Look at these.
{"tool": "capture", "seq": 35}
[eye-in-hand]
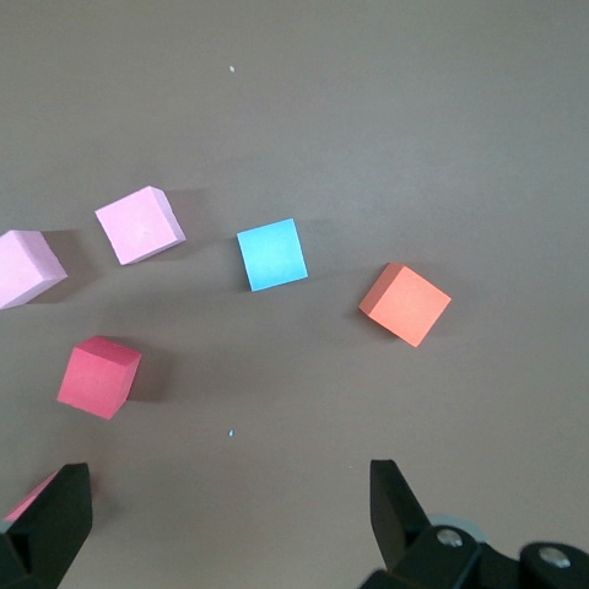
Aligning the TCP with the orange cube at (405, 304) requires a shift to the right.
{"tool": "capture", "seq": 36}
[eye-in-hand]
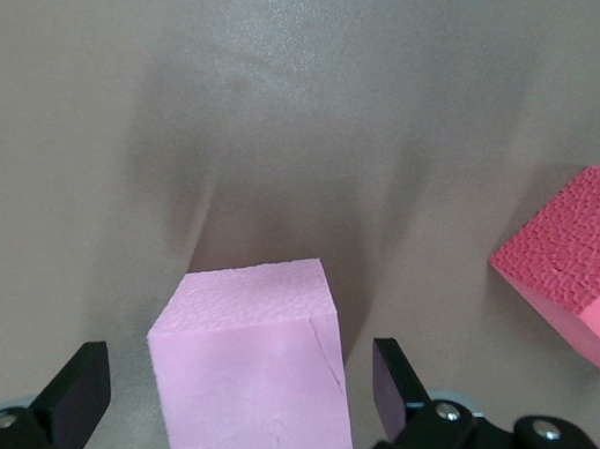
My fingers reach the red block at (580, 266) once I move 5 in to the right, 1 in up and 0 in back.
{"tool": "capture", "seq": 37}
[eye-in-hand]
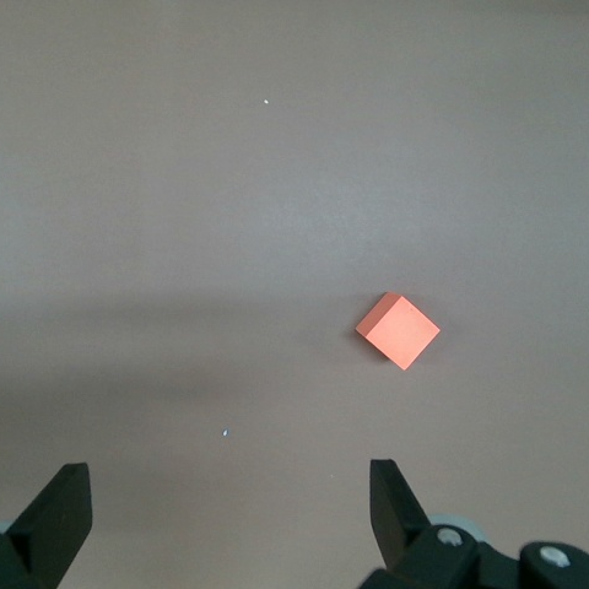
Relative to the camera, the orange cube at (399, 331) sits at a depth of 21 in.
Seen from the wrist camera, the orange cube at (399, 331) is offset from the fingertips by 7 in to the right.
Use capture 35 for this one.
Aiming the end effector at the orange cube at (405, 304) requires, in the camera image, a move up.
